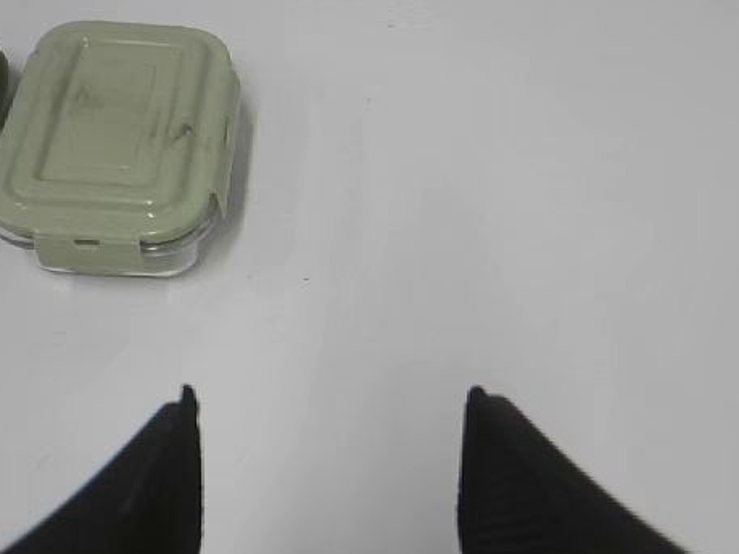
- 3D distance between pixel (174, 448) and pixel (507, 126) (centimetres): 39.9
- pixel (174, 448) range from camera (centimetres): 9.9
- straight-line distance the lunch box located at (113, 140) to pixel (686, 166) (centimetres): 31.3
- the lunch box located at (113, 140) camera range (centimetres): 36.0
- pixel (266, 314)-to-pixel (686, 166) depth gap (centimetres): 7.6
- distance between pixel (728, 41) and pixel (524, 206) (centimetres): 20.7
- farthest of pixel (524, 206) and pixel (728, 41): pixel (728, 41)
